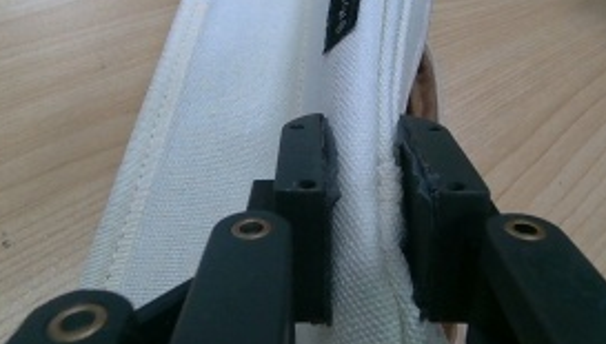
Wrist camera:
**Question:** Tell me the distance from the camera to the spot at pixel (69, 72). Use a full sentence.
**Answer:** The distance from the camera to the spot at pixel (69, 72) comes out to 19.6 cm.

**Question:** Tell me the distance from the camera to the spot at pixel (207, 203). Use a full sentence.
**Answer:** The distance from the camera to the spot at pixel (207, 203) comes out to 16.9 cm.

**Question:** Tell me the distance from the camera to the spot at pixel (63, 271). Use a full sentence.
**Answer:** The distance from the camera to the spot at pixel (63, 271) comes out to 15.6 cm.

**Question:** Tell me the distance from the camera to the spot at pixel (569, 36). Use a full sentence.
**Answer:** The distance from the camera to the spot at pixel (569, 36) comes out to 27.7 cm.

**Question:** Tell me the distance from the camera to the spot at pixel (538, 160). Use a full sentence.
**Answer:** The distance from the camera to the spot at pixel (538, 160) comes out to 22.0 cm.

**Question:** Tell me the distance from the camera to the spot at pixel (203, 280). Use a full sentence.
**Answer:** The distance from the camera to the spot at pixel (203, 280) comes out to 6.6 cm.

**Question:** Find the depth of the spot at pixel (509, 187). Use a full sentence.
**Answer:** The scene depth at the spot at pixel (509, 187) is 20.8 cm.

